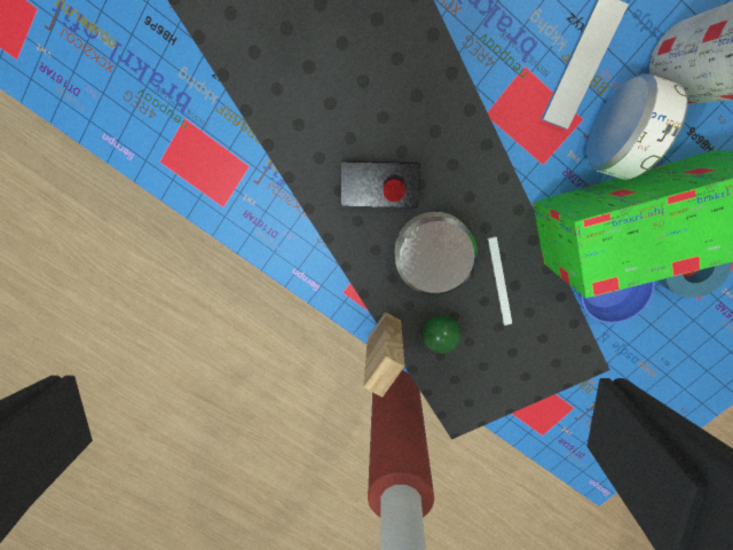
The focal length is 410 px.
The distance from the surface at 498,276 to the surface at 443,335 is 91 millimetres.
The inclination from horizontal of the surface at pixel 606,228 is 0 deg.
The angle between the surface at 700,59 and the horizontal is 90 deg.
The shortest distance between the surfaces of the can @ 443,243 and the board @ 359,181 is 9 millimetres.
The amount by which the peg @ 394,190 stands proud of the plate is 15 millimetres.
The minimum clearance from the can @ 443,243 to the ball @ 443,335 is 31 millimetres.
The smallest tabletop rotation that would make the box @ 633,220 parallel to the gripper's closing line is 16 deg.
